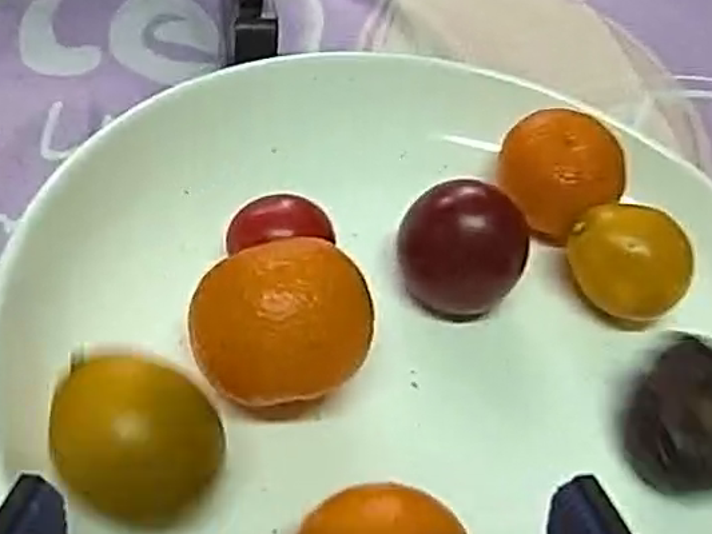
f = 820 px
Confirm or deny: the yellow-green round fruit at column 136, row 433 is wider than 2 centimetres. Yes
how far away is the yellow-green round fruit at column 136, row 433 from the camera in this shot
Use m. 0.159
